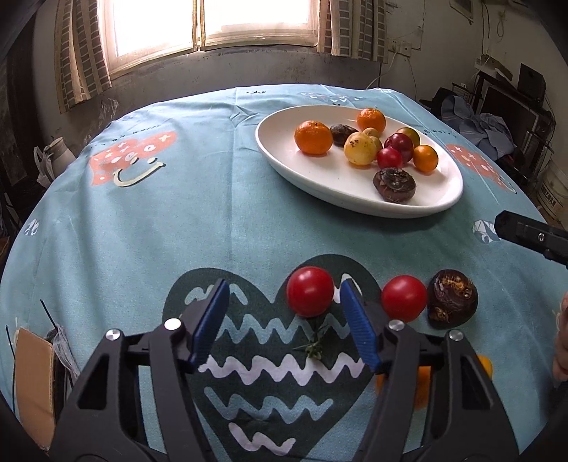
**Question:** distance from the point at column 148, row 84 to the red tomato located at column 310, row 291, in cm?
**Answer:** 113.9 centimeters.

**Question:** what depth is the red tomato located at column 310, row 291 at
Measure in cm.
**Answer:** 11.6 centimeters.

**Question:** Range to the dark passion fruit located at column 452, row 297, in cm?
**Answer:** 10.7 centimeters.

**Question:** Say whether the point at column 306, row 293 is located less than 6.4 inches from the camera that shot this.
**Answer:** Yes.

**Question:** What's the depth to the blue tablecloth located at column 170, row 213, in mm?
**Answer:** 177 millimeters.

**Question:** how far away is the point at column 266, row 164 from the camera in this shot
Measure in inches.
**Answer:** 9.2 inches.

